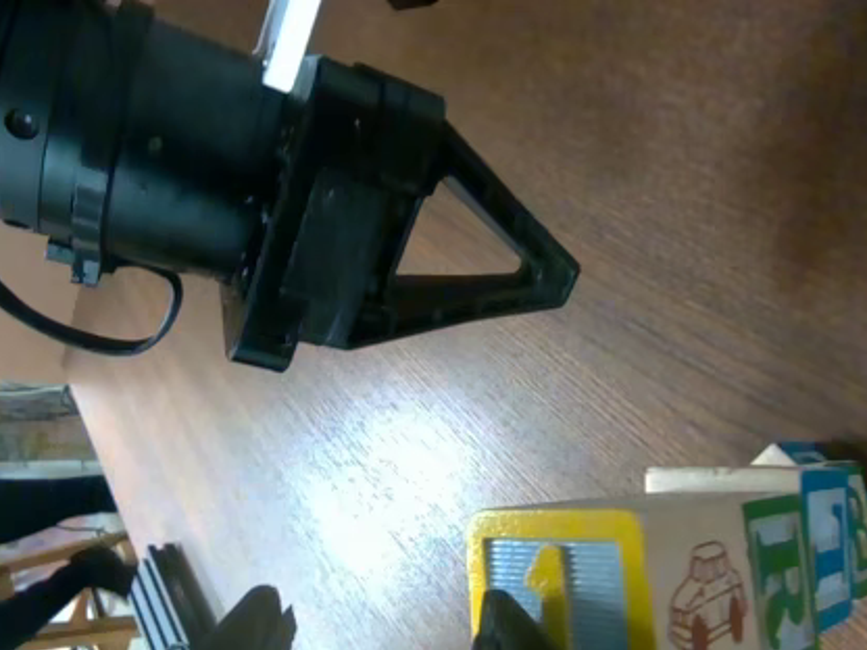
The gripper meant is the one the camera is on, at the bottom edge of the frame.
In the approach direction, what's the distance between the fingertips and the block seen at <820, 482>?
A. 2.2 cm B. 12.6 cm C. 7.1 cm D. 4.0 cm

D.

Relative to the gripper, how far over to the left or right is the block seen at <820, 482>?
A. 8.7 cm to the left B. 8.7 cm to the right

B.

